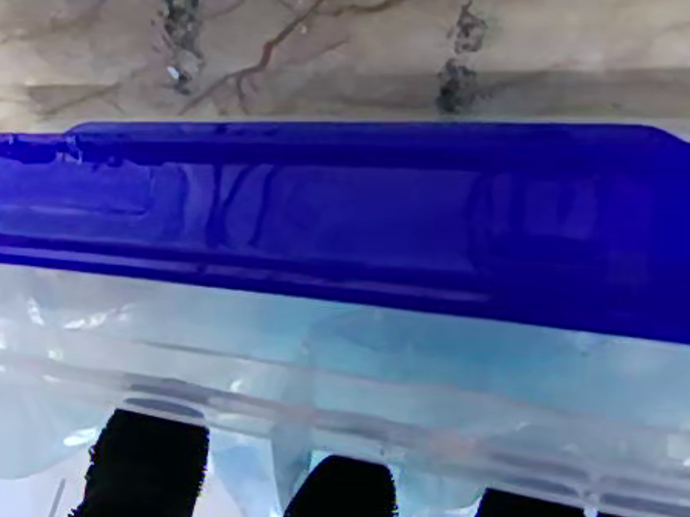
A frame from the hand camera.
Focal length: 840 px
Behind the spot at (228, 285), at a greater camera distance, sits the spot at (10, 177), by one inch.
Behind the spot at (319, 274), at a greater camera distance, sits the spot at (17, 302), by one inch.
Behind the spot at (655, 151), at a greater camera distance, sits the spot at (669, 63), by one inch.
